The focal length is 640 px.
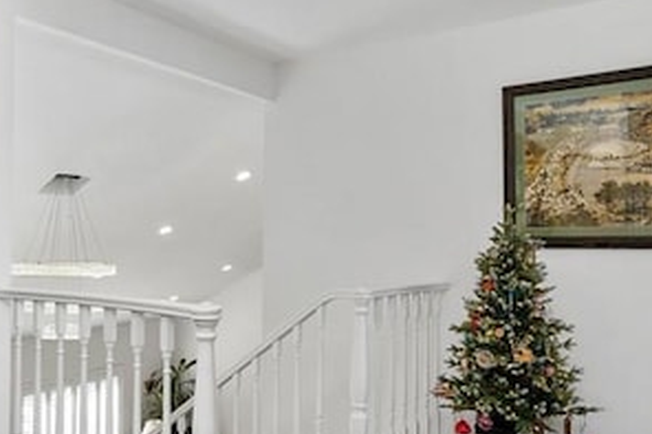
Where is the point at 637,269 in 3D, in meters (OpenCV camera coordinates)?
(1.53, 0.27, 3.43)

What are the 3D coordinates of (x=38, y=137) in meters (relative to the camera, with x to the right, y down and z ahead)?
(-2.02, -0.55, 4.30)

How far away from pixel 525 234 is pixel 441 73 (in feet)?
4.00

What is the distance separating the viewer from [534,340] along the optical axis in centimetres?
312

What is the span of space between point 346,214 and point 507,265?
1330mm

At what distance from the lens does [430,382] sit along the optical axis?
12.2ft

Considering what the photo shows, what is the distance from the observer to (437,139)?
398 cm

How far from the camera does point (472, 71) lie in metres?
3.90

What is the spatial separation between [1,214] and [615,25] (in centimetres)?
317

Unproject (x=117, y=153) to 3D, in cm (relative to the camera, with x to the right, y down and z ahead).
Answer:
(-168, -51, 501)

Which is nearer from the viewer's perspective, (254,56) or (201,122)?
(254,56)

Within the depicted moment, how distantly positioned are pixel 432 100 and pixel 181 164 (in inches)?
101

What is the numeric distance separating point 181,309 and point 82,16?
1.78 m

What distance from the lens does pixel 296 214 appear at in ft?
14.8

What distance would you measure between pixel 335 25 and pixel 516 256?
1.70m

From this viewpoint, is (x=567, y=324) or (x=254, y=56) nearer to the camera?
(x=567, y=324)

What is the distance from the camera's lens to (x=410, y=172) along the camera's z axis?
4.05m

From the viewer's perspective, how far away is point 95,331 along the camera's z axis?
6.88 m

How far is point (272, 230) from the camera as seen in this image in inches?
181

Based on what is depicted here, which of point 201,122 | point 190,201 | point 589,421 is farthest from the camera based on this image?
point 190,201

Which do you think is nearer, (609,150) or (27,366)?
(609,150)

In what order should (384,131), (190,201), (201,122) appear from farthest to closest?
1. (190,201)
2. (201,122)
3. (384,131)

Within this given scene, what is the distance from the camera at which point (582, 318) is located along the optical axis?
355 cm
